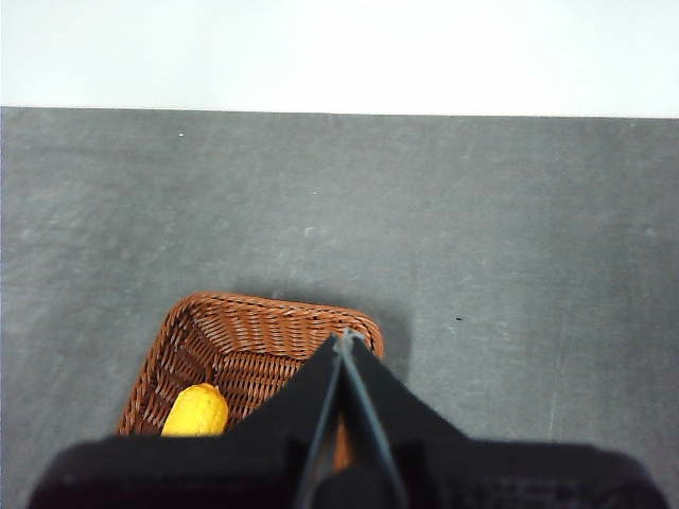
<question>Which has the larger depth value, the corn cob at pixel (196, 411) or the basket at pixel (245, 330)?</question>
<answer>The basket.</answer>
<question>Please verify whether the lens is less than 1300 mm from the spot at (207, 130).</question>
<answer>Yes.</answer>
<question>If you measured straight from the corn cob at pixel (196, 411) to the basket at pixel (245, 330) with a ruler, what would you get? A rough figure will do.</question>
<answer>~83 mm.</answer>
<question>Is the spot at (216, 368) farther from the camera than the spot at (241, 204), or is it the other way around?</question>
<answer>The spot at (241, 204).</answer>
